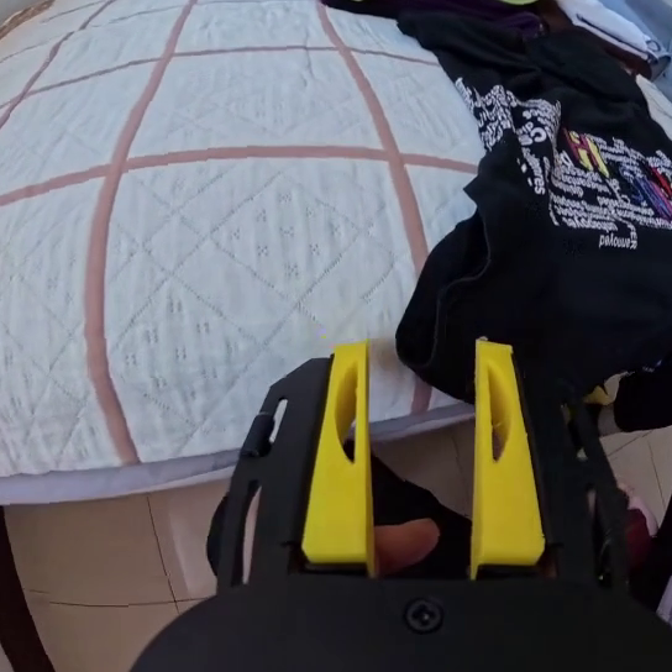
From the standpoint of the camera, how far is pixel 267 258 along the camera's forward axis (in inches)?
9.04

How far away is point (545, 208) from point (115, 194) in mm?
362

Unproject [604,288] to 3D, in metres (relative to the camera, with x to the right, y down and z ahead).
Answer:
(0.268, -0.052, 0.278)

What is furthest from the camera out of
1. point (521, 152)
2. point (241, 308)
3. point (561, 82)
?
point (561, 82)

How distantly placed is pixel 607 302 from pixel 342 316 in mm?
275

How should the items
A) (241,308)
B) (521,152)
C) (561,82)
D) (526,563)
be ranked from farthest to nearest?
(561,82) → (521,152) → (241,308) → (526,563)

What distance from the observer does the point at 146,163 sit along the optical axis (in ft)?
0.795

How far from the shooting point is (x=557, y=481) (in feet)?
0.206

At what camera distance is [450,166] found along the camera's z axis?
0.280 metres

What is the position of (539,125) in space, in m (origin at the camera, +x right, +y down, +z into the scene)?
(0.216, -0.245, 0.304)

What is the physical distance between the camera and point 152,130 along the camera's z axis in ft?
0.856

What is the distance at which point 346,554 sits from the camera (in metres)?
0.061

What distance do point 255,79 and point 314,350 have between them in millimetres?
299

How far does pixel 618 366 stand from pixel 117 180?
546 mm

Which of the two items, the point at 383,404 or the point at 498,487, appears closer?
the point at 498,487

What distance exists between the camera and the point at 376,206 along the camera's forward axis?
251 mm

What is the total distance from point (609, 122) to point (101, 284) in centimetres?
66.8

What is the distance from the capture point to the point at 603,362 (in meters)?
0.309

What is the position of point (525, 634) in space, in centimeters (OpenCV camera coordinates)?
(2.7, 4.7, 3.6)

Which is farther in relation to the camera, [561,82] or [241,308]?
[561,82]

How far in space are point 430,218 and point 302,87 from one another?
20.4 centimetres

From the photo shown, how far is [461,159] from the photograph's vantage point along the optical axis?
0.287m

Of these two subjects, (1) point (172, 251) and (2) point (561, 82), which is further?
(2) point (561, 82)
